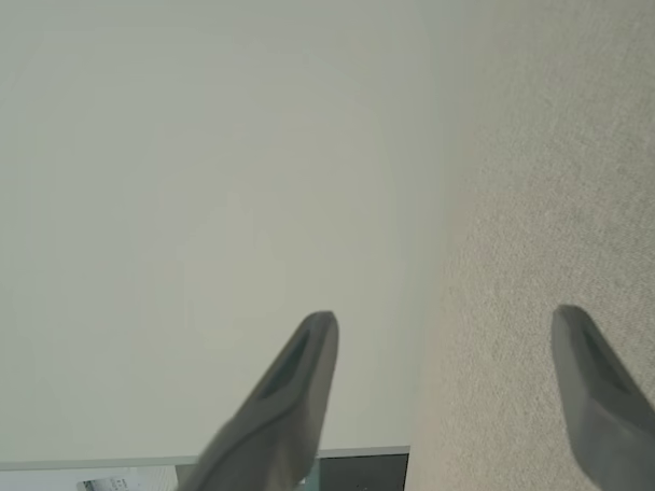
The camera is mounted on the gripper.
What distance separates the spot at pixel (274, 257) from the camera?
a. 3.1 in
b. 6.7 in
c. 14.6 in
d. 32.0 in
d. 32.0 in
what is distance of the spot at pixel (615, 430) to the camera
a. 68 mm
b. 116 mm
a. 68 mm
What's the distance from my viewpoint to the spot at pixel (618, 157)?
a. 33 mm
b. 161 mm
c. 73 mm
b. 161 mm
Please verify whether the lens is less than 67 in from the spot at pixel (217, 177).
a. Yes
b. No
a. Yes
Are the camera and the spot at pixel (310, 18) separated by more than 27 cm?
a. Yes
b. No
a. Yes
